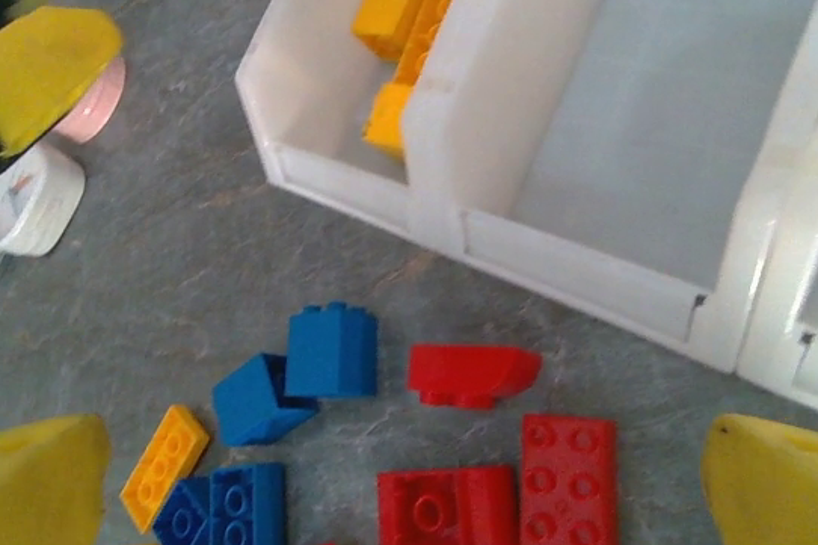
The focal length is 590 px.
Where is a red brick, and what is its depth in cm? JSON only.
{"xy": [427, 512], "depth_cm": 24.1}
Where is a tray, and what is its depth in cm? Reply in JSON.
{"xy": [580, 263], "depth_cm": 21.1}
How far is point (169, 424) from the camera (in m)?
0.34
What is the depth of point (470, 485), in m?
0.23
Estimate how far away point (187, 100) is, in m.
0.45
